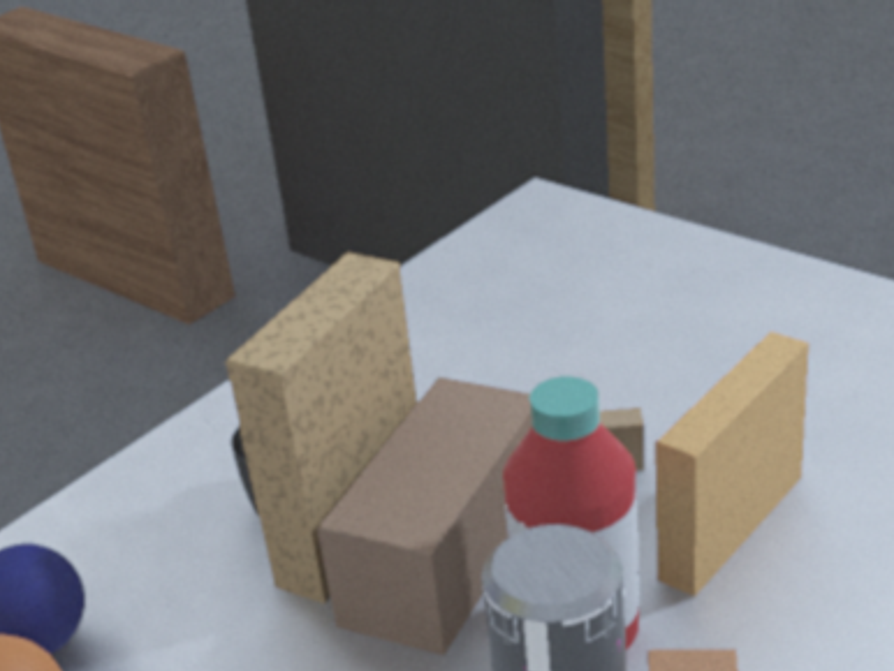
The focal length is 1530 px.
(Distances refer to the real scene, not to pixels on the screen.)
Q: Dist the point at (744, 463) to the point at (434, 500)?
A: 6.0 inches.
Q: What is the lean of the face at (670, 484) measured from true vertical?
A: 0°.
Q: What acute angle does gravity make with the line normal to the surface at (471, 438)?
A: 0°.
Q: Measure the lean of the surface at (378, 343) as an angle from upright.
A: 0°.
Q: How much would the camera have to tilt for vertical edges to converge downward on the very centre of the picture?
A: 58°.
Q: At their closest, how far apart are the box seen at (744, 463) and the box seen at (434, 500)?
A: 3.1 inches.
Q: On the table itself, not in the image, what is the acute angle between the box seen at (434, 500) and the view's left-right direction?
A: 65°.
